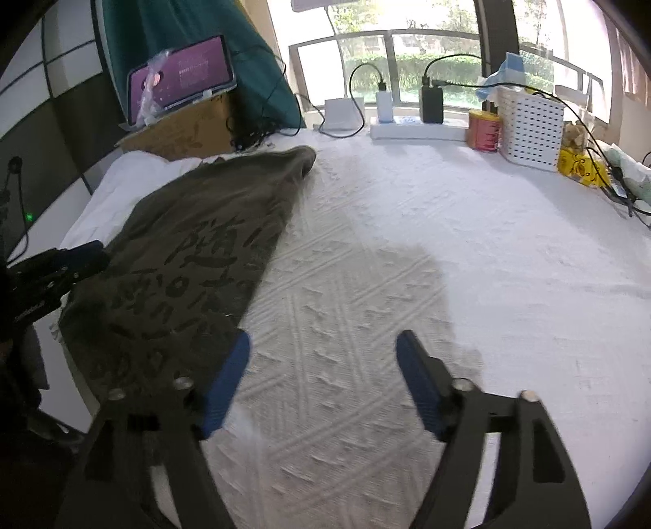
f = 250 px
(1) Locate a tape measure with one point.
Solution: can't see any tape measure
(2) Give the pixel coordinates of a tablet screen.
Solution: (183, 77)
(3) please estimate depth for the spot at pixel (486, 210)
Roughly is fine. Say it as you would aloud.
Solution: twenty-one centimetres
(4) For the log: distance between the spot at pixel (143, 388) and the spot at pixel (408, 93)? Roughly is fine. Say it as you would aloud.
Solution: two hundred five centimetres
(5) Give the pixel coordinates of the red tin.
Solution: (483, 130)
